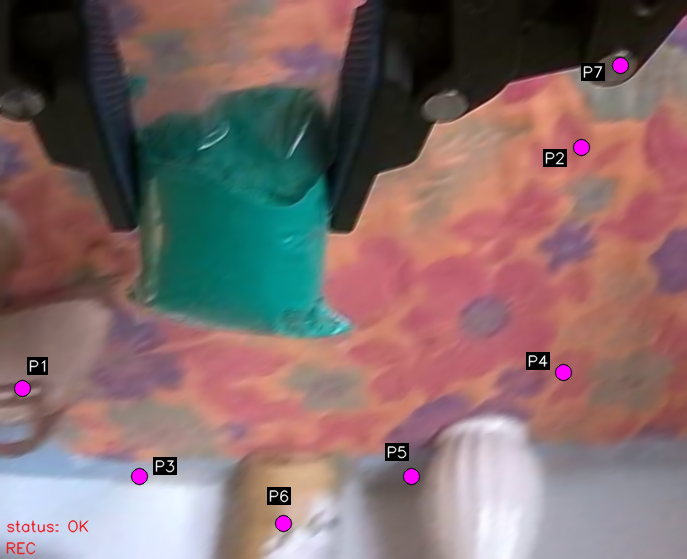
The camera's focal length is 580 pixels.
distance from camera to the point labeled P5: 19.9 inches
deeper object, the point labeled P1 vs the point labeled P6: the point labeled P6
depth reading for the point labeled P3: 22.3 inches
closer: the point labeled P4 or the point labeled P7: the point labeled P7
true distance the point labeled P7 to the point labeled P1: 12.9 inches
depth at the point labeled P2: 9.5 inches
